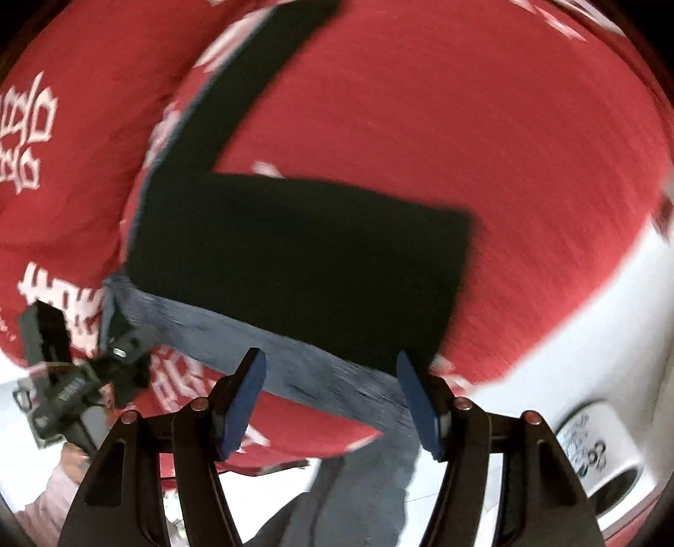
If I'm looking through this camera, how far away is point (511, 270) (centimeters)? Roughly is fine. 11
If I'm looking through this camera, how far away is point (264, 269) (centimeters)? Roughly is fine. 15
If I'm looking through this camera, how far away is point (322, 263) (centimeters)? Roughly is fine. 14
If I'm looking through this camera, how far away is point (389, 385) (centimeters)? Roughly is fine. 13
